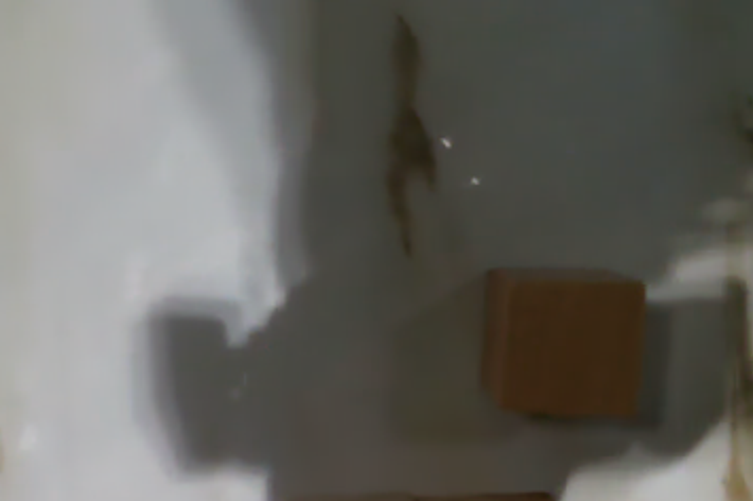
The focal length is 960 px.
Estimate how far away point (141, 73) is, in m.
0.238
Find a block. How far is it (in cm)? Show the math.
Position in the image: (563, 361)
Endpoints: (563, 270), (563, 417)
Size in the image = 417 - 270 = 147 px
Physical size ≈ 3.3 cm
Depth = focal length · physical size / size in the image = 960 · 3.3 / 147 = 21.6 cm
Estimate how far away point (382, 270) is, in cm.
24.2
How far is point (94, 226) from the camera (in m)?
0.245
